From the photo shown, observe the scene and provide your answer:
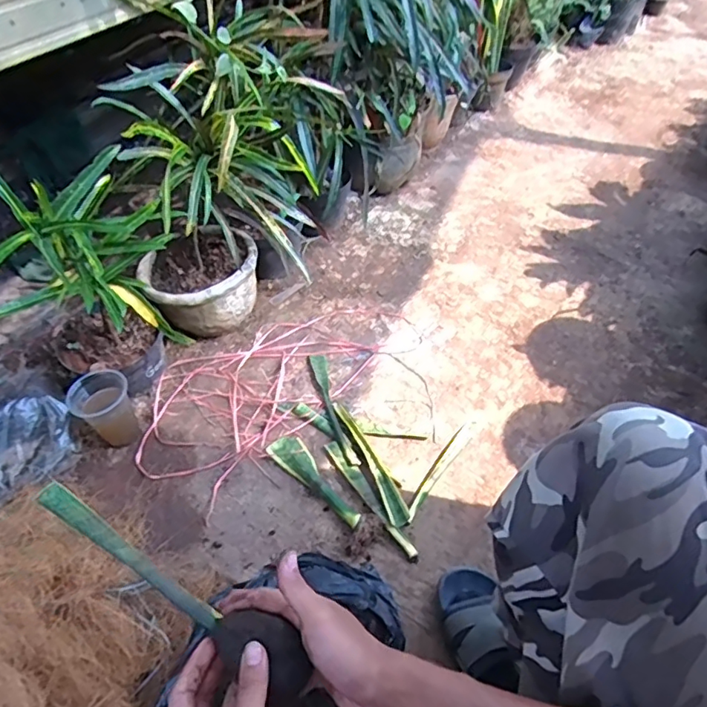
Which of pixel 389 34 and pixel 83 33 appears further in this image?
pixel 389 34

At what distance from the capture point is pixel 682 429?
0.40m

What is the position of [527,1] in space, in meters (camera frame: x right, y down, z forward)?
(0.498, -1.005, 1.521)

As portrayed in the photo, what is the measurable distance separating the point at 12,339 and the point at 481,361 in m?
0.90

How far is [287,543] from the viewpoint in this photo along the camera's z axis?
791mm

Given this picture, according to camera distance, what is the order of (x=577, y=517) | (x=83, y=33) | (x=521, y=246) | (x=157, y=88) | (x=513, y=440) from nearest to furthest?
(x=577, y=517), (x=83, y=33), (x=157, y=88), (x=513, y=440), (x=521, y=246)

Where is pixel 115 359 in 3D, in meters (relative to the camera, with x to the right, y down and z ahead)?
(-0.383, 0.010, 0.857)

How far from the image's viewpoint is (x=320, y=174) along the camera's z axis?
104.1cm

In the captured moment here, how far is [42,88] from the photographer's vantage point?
1.23m

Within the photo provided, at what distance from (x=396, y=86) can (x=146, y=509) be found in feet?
3.10

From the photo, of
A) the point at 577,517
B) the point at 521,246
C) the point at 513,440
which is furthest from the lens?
the point at 521,246

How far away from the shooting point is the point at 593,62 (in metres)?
1.93

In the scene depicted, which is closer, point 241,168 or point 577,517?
point 577,517

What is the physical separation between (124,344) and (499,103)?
1442mm

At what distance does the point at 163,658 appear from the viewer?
67.1cm

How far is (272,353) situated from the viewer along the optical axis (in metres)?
1.01

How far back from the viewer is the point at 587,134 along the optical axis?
1638 mm

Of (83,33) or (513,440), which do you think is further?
(513,440)

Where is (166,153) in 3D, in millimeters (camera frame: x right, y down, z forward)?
(-288, -308, 819)

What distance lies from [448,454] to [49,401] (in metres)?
0.65

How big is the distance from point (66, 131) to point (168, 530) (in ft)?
3.41

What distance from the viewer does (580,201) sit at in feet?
4.50

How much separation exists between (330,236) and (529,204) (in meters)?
0.53
